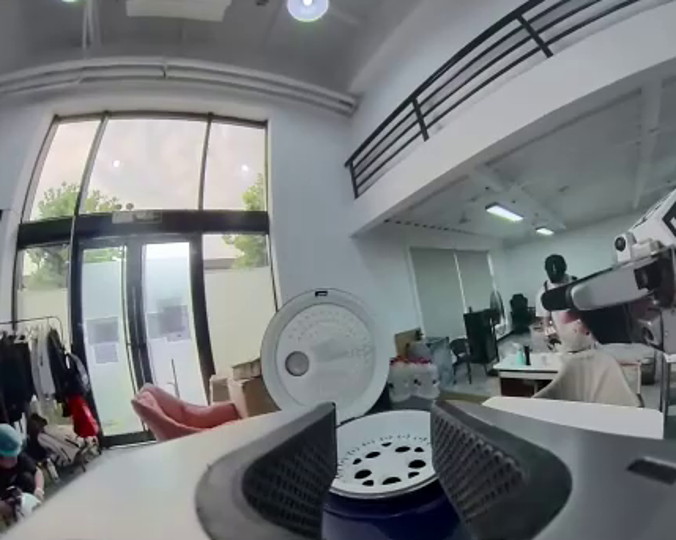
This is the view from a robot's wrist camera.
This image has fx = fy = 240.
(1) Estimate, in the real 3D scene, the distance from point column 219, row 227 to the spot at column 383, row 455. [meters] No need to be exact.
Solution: 3.4
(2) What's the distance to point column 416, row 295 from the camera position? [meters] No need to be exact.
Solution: 4.1
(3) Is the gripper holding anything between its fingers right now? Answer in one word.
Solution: No
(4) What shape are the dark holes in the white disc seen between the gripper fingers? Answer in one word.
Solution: Round
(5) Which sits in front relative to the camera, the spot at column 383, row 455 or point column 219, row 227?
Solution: spot at column 383, row 455
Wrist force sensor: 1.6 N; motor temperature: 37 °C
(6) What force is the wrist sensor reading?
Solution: 1.6 N
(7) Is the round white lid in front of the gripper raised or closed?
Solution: The round white lid is raised open.
